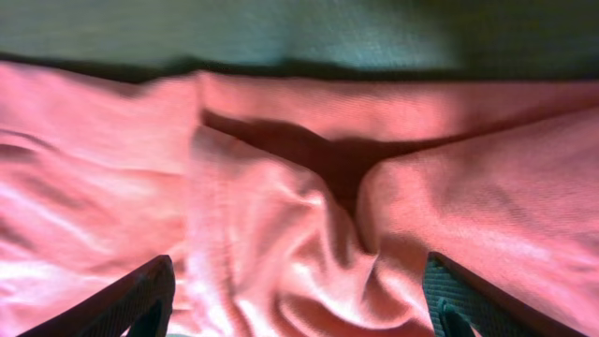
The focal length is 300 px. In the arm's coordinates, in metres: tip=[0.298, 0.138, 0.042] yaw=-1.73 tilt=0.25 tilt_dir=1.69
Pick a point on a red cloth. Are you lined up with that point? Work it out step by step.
Red cloth: pixel (296, 183)
Where the gripper would land: (314, 220)
Gap right in the picture ≈ -0.008 m
Gap up in the picture ≈ 0.014 m
Picture right, in the arm's axes = (cos(yaw), sin(yaw)) = (cos(-1.73), sin(-1.73)) = (-0.159, -0.987)
Picture up, in the arm's axes = (-sin(yaw), cos(yaw)) = (0.987, -0.159)
Move = gap right × picture right + gap up × picture up = -0.008 × (-0.159, -0.987) + 0.014 × (0.987, -0.159) = (0.015, 0.006) m
New position = tip + move = (0.298, 0.138) + (0.015, 0.006) = (0.313, 0.144) m
Distance to move = √(0.015² + 0.006²) = 0.016 m
Lined up (within 0.02 m)? 0.016 < 0.02, so yes
